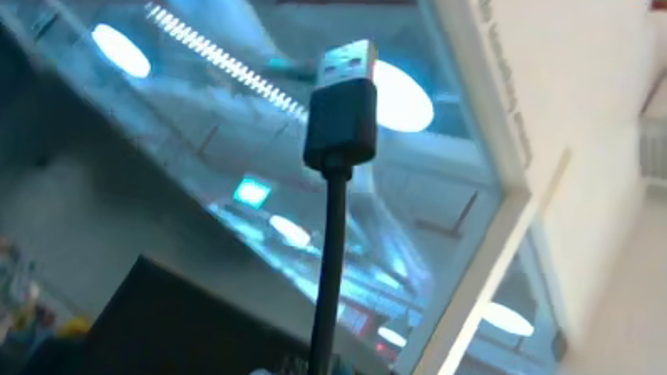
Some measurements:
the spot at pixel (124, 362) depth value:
62 cm.
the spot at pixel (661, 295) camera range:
203 cm.
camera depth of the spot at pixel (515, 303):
179 cm.
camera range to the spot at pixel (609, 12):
136 cm.
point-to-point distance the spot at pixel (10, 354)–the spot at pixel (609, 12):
144 cm.
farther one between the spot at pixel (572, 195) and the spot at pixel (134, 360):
The spot at pixel (572, 195).
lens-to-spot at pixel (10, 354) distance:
52 cm.
